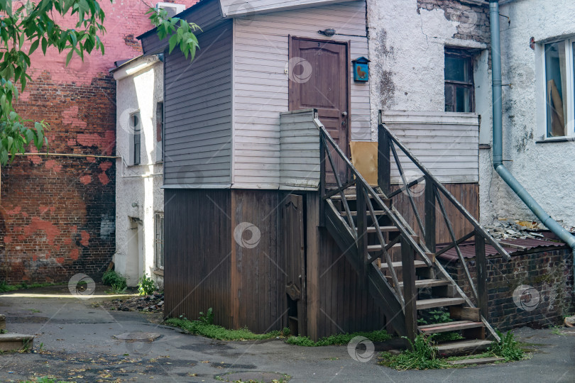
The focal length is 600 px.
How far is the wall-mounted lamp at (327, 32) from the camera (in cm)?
1000.8
